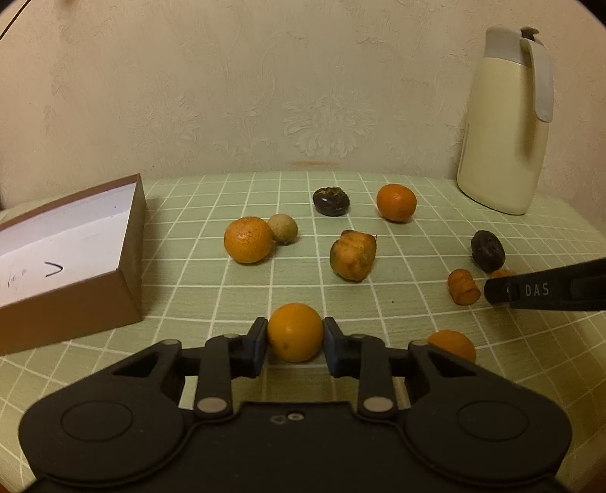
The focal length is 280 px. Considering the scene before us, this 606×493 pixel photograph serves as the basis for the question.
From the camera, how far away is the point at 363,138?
404 millimetres

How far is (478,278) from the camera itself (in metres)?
0.215

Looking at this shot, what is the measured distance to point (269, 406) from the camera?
61mm

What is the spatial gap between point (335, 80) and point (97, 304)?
39.9cm

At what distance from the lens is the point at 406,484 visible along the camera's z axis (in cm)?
3.6

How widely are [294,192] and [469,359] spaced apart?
276 mm

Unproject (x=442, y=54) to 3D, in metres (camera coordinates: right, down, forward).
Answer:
(0.228, -0.318, 0.312)

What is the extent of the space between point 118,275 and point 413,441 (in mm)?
175

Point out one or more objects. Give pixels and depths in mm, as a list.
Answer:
- wrinkled brownish-orange fruit [353, 255]: 197 mm
- larger mandarin [248, 239]: 214 mm
- counter [227, 296]: 201 mm
- dark fruit [330, 200]: 289 mm
- small round orange [295, 332]: 136 mm
- open brown box [128, 242]: 189 mm

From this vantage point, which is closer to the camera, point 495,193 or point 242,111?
point 495,193

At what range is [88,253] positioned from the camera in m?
0.242

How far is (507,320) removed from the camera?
6.81 inches

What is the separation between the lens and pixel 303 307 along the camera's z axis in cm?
14.7

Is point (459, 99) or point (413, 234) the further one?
point (459, 99)

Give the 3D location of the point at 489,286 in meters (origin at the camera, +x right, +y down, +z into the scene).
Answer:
(0.150, 0.023, 0.182)

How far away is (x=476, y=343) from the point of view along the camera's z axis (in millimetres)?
160

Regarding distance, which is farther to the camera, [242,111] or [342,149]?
[342,149]

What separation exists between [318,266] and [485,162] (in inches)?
11.38
